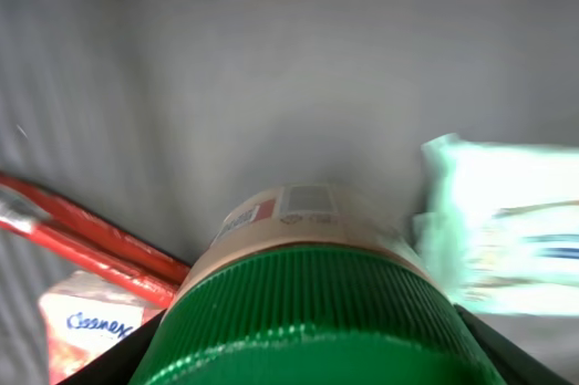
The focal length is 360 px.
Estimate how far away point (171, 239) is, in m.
0.173
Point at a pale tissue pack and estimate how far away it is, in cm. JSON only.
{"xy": [541, 231], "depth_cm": 14.8}
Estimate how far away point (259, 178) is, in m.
0.166
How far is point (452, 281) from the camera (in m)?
0.154
